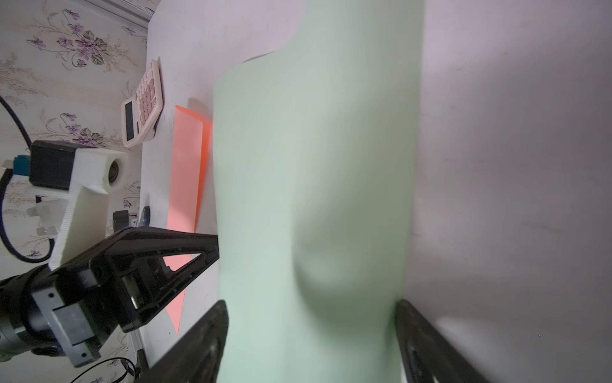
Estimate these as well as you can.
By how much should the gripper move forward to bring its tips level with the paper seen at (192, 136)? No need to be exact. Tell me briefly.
About 8 inches.
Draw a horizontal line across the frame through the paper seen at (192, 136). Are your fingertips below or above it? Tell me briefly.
In the frame, the fingertips are below the paper seen at (192, 136).
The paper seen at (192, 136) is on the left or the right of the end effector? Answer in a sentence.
It's left for the paper seen at (192, 136).
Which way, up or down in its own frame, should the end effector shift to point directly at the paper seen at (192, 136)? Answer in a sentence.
Shift up.
